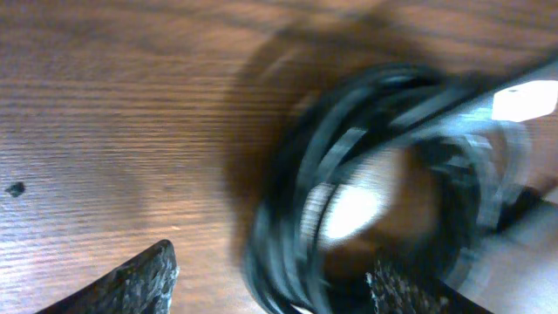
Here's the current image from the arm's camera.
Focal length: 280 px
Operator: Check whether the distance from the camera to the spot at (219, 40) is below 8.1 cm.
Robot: No.
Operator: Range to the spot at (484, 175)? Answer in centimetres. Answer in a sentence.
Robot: In camera coordinates, the spot at (484, 175) has a depth of 14 cm.
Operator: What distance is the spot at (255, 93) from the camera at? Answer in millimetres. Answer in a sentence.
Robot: The spot at (255, 93) sits 113 mm from the camera.
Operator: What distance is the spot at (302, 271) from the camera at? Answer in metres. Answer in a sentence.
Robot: The spot at (302, 271) has a depth from the camera of 0.13 m.
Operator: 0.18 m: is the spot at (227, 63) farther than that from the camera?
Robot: No.
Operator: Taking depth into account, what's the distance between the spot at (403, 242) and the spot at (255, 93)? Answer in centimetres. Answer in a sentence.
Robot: The spot at (403, 242) and the spot at (255, 93) are 12 cm apart.
